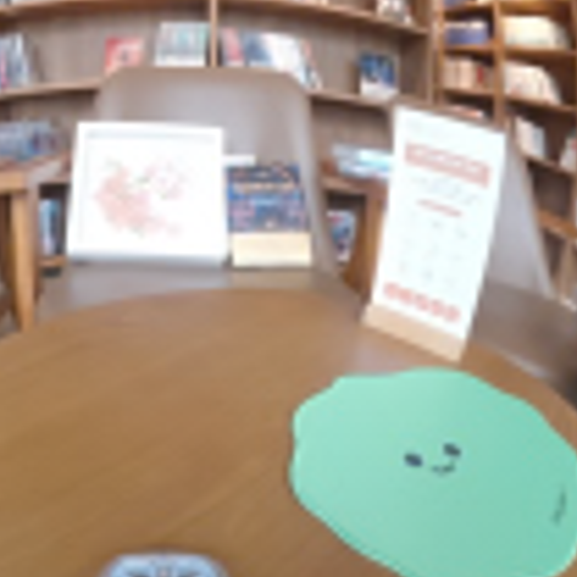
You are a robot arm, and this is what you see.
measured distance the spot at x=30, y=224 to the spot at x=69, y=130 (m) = 1.398
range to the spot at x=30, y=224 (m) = 0.728
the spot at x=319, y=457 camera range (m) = 0.290
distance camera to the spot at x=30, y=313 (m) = 0.738
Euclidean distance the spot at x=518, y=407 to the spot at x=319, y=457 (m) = 0.217
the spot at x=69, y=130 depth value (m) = 1.894
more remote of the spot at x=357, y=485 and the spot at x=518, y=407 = spot at x=518, y=407
